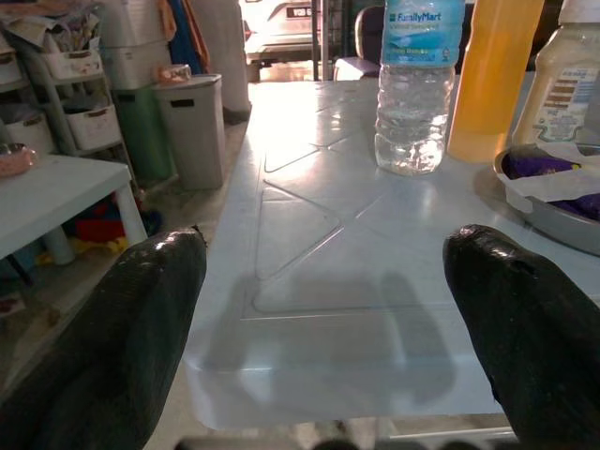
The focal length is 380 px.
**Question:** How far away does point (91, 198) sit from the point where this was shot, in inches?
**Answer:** 40.1 in

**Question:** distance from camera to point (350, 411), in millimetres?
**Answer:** 185 mm

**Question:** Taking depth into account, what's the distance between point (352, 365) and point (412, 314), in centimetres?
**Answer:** 4.6 cm

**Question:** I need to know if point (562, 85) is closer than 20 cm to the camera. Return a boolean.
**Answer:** false

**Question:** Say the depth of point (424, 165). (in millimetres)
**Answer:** 352 mm

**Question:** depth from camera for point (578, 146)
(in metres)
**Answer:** 0.330 m

